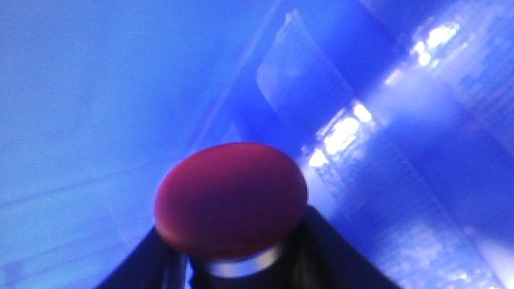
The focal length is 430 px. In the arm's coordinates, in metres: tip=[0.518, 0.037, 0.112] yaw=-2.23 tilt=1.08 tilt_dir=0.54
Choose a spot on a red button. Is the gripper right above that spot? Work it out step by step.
Red button: at (232, 198)
Going straight down, the gripper lands at: (357, 218)
Offset right in the image ≈ 0.020 m, after correcting for the viewing angle (in raw pixels, the point is left of the landing spot)
Offset up in the image ≈ 0.017 m
Image right, in the arm's axes = (cos(yaw), sin(yaw)) = (cos(-2.23), sin(-2.23)) = (-0.612, -0.790)
Image up, in the arm's axes = (-sin(yaw), cos(yaw)) = (0.790, -0.612)
Move = offset right × image right + offset up × image up = 0.020 × (-0.612, -0.790) + 0.017 × (0.790, -0.612) = (0.001, -0.026) m
Goal = tip + move = (0.518, 0.037) + (0.001, -0.026) = (0.519, 0.011) m
Distance to move = √(0.001² + (-0.026)²) = 0.026 m
Lined up (within 0.02 m)? 0.026 ≥ 0.02, so no
